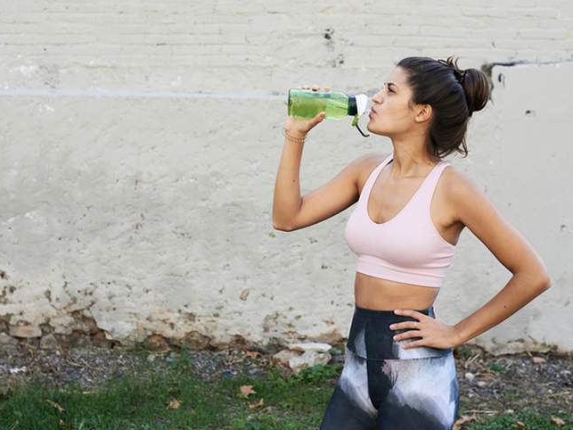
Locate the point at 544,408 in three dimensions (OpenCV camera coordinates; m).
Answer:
(1.46, 1.10, 5.33)

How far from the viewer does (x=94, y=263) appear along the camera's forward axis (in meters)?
5.88

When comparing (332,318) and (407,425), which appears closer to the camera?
(407,425)

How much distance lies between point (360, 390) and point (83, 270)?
11.1 ft

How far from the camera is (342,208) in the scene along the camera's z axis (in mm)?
3231

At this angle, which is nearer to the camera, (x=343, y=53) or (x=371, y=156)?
(x=371, y=156)

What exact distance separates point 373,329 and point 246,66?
3193 mm

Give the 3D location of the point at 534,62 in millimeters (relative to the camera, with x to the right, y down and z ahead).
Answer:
(1540, -950, 5807)

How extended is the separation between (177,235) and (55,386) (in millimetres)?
1194

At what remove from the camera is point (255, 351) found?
6028 mm

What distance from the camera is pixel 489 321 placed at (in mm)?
2889

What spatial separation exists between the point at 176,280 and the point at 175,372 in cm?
59

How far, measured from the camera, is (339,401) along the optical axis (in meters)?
2.92

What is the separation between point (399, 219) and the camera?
111 inches

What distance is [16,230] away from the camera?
585 cm

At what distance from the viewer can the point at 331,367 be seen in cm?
568

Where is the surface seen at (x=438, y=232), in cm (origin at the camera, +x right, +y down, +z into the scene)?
(46, 5, 280)

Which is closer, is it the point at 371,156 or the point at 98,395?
the point at 371,156

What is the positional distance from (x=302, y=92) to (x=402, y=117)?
0.35m

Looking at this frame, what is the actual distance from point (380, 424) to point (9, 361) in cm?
367

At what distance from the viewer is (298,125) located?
303 centimetres
